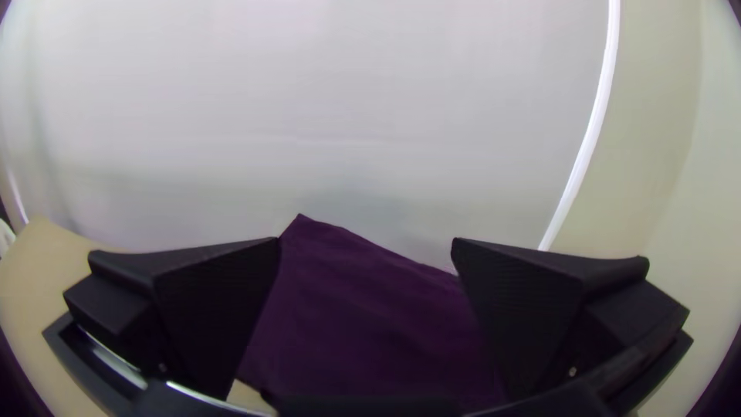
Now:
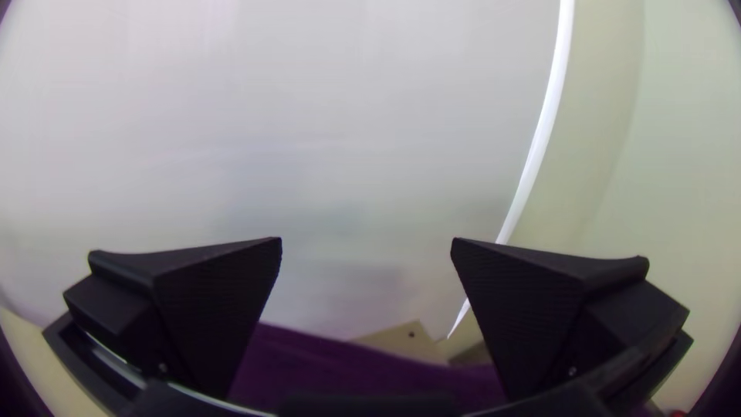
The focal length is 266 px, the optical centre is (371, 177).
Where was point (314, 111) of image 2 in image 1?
[412, 122]
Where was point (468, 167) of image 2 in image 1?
[518, 176]
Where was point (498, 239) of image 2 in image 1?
[540, 244]
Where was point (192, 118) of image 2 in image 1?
[331, 115]
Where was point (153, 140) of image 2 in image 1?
[299, 125]
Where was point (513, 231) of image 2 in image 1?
[554, 239]
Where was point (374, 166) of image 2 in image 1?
[448, 164]
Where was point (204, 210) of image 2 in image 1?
[326, 177]
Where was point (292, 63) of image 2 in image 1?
[401, 90]
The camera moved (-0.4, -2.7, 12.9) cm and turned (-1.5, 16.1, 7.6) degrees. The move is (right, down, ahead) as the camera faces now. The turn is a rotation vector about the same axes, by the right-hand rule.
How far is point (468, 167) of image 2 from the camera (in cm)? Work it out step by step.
In image 1: (518, 176)
Lens distortion: too large to triangulate
Depth: about 35.6 cm
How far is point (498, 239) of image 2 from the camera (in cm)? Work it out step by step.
In image 1: (540, 244)
Lens distortion: too large to triangulate
Depth: about 49.1 cm
